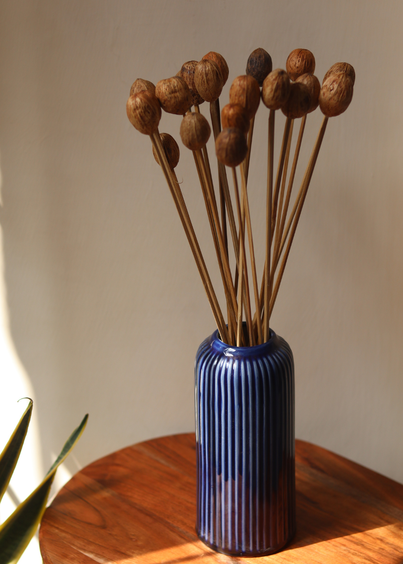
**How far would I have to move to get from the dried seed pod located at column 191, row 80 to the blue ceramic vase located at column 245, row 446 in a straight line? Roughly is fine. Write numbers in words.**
Thirty-five centimetres

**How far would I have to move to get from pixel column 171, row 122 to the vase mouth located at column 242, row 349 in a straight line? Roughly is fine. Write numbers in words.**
Thirty-three centimetres

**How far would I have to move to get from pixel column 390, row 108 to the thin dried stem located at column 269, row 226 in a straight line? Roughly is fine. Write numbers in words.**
Thirty centimetres

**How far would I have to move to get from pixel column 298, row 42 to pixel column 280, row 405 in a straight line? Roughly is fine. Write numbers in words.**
Forty-three centimetres

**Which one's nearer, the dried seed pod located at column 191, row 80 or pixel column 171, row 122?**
The dried seed pod located at column 191, row 80

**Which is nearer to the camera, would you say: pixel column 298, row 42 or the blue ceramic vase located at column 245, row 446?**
The blue ceramic vase located at column 245, row 446

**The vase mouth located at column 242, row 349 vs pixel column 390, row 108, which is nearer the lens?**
The vase mouth located at column 242, row 349

